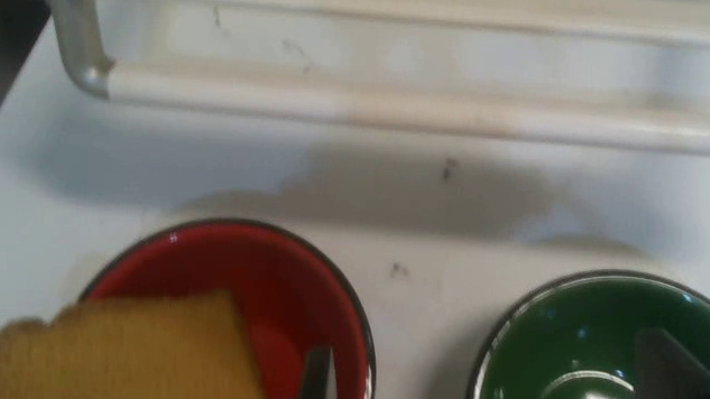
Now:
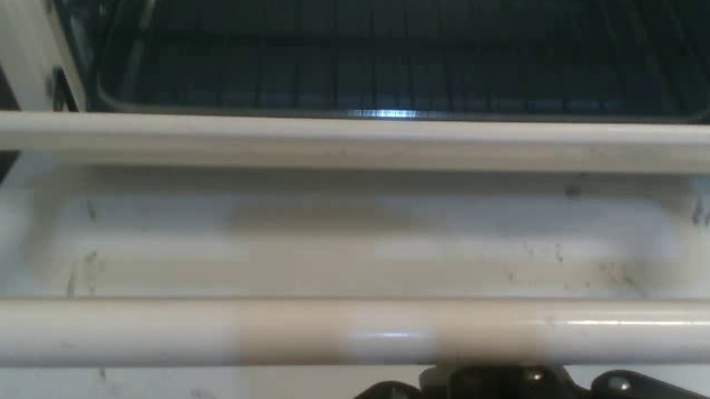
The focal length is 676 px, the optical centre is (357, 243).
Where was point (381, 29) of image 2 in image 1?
out of view
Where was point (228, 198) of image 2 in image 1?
out of view
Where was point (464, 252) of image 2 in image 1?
out of view
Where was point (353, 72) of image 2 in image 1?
out of view
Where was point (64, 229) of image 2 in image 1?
out of view
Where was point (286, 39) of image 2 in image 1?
out of view
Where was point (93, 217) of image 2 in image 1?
out of view
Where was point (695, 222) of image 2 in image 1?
out of view
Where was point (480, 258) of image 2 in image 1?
out of view
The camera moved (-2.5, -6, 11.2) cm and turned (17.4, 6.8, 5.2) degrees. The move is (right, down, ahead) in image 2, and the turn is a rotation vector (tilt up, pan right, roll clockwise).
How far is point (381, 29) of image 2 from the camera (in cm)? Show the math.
In image 1: out of view, so can't triangulate
Depth by eye ≈ 52.4 cm
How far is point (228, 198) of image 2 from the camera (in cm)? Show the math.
In image 1: out of view, so can't triangulate
Depth by eye ≈ 42.0 cm
